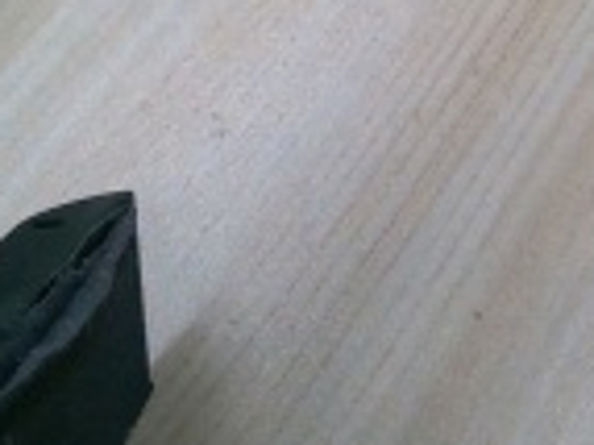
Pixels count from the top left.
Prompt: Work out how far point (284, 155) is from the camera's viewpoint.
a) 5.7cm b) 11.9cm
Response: b

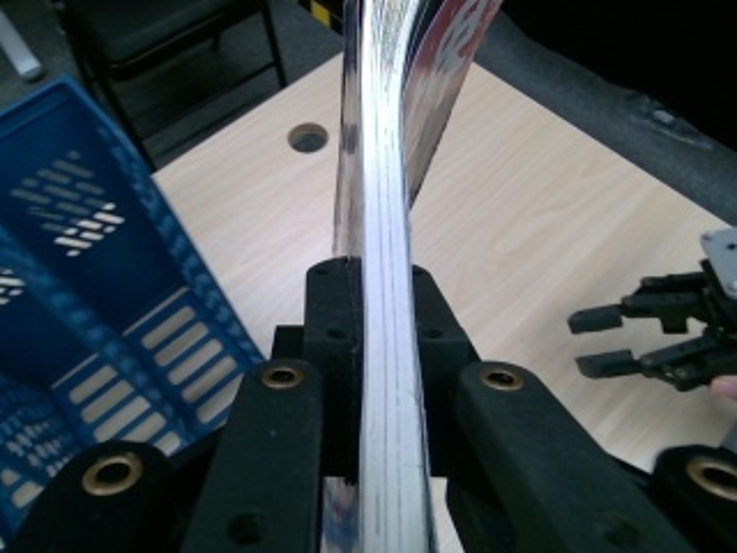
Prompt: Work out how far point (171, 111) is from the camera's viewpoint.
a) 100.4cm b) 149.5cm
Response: b

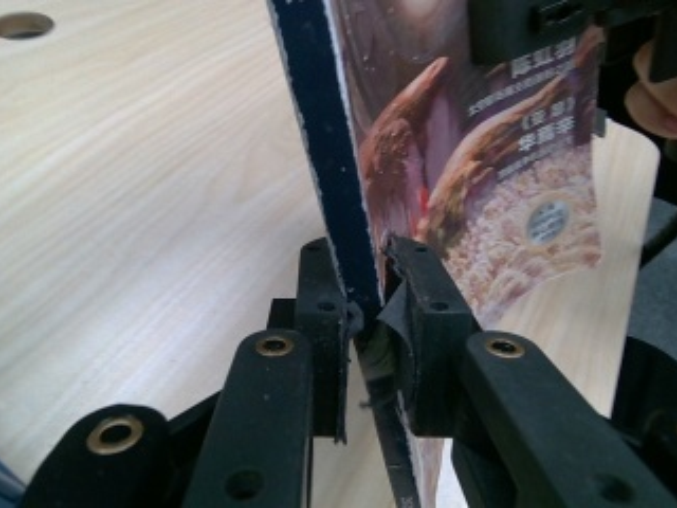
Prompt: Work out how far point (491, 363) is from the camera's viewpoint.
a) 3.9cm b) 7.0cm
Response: b

